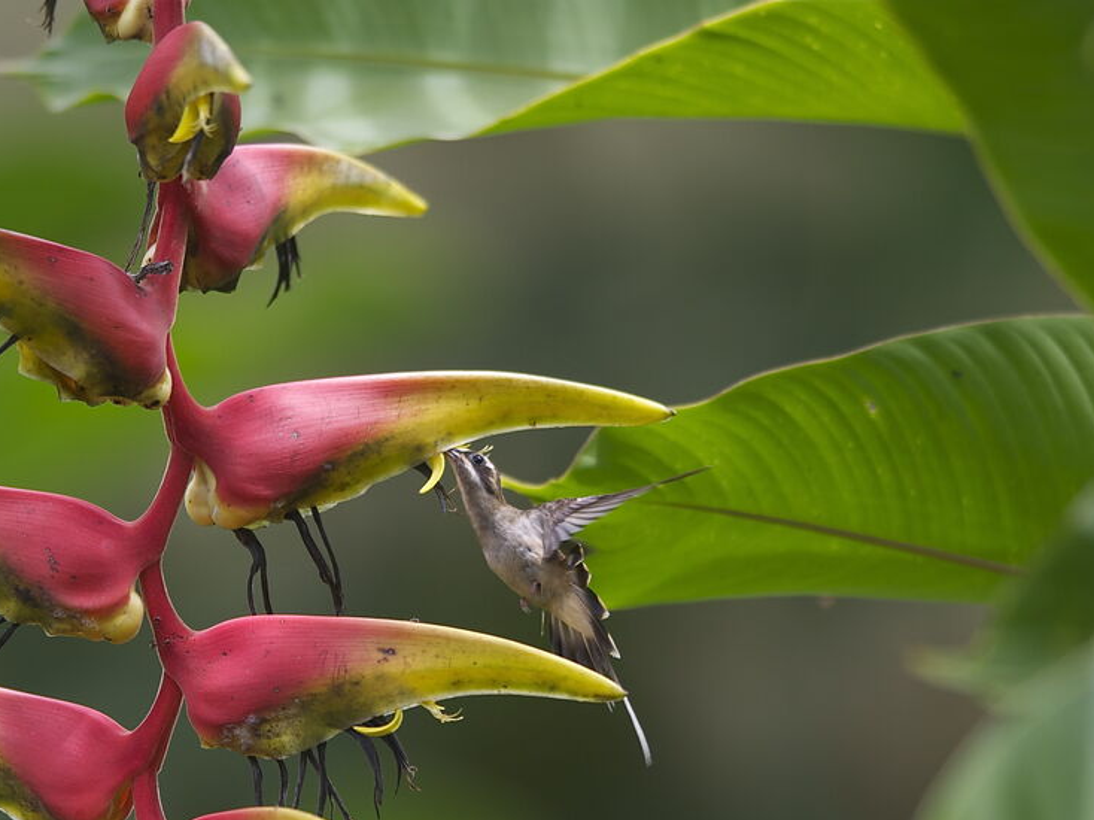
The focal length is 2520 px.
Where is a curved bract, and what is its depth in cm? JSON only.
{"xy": [364, 436], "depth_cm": 72.8}
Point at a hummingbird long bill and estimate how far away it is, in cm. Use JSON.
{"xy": [549, 559], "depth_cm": 87.8}
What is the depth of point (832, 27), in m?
0.879
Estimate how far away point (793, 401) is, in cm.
88.3
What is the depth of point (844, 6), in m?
0.864
